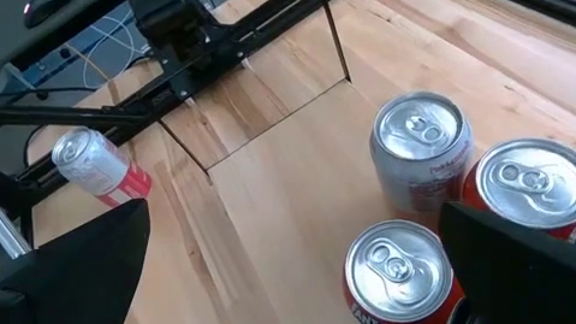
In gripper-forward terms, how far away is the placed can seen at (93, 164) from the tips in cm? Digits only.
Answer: 32.5
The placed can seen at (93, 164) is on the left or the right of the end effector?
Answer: left
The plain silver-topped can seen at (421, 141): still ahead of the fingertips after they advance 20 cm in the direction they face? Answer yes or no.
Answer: No.
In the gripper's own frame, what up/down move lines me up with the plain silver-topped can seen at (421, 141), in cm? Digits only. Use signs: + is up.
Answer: -2.7
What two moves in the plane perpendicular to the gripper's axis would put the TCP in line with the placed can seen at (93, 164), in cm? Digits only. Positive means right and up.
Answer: (-21.6, -12.3)
